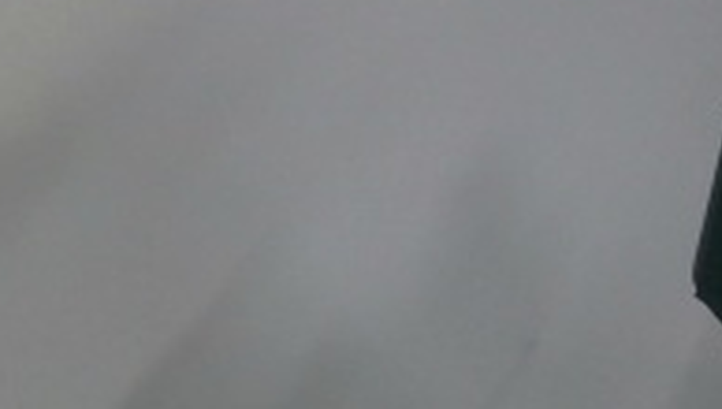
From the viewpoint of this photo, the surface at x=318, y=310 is 14.5 cm away.
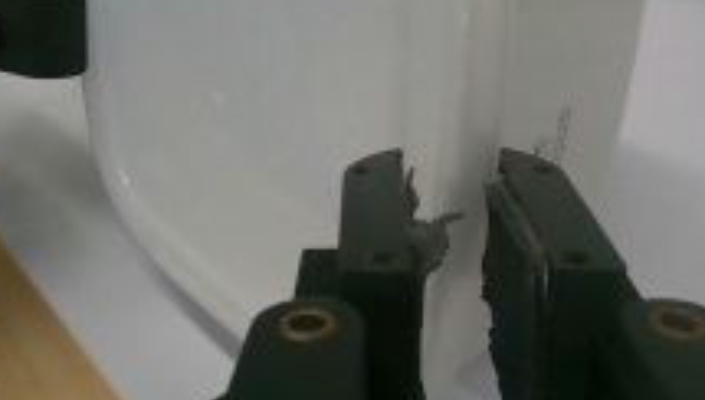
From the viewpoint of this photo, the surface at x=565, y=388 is 7.4 cm away.
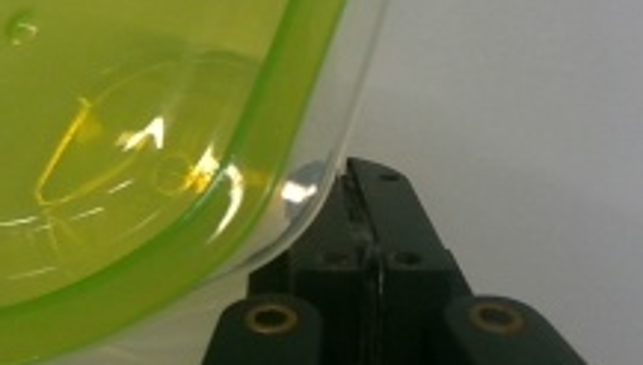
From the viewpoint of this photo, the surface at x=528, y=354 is 6.6 cm away.
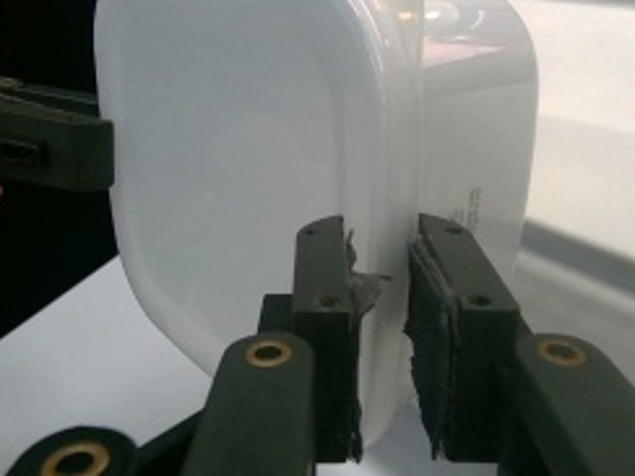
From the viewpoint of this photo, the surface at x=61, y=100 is 20.7 cm away.
